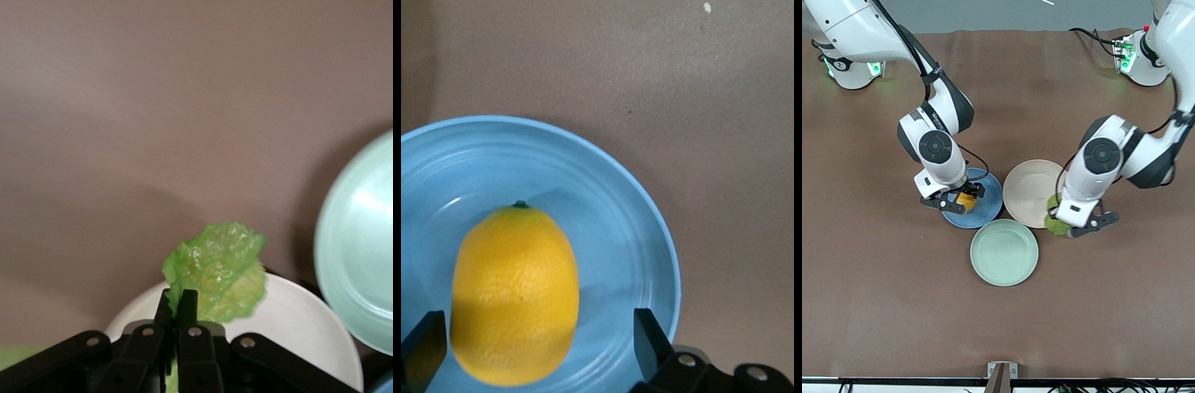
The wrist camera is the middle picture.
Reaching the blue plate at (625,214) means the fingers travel 0.045 m to the right, 0.050 m up and 0.011 m forward.
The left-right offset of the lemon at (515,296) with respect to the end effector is 0.009 m to the left.
